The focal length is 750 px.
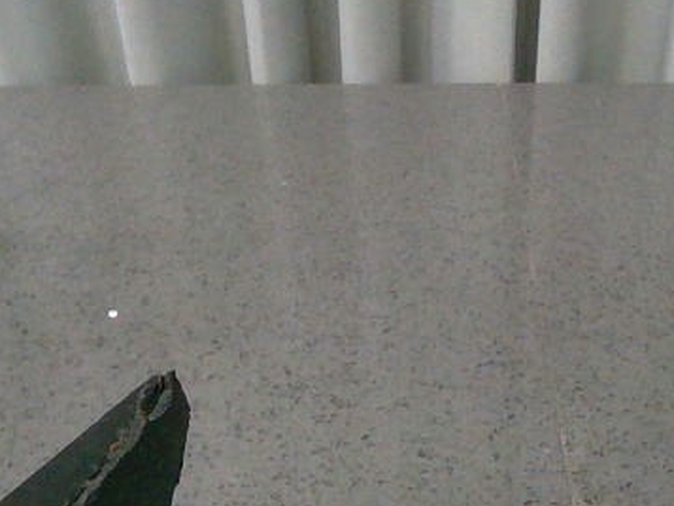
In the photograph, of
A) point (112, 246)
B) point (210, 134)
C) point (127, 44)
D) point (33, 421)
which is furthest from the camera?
point (127, 44)

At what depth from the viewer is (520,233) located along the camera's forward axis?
1.478 feet

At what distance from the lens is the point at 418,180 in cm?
52.0

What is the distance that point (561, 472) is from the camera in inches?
11.58

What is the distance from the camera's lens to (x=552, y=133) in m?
0.577

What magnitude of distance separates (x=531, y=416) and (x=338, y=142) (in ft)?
1.031

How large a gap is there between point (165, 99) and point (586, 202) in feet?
1.268

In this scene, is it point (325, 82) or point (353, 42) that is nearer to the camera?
point (353, 42)

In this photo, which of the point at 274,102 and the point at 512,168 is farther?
the point at 274,102

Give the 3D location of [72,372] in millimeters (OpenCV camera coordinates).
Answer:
(-123, 56, 367)

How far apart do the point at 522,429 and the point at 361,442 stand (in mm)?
68

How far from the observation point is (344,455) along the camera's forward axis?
311 mm

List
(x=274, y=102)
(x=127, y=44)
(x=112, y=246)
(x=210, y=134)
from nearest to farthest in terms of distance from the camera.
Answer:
(x=112, y=246)
(x=210, y=134)
(x=274, y=102)
(x=127, y=44)

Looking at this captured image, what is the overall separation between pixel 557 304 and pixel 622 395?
7.1 cm

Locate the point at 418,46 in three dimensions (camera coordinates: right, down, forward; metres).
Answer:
(0.078, -0.199, 0.711)

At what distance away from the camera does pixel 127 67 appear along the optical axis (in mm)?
734

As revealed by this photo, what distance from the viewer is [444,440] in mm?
313

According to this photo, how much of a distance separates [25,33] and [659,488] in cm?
69.1

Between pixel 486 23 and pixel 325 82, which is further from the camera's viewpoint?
pixel 325 82

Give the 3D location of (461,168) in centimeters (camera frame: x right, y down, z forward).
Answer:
(8.9, -6.0, 53.1)

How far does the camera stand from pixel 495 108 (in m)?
0.629

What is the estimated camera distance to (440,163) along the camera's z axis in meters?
0.539

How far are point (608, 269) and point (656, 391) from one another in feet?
0.332
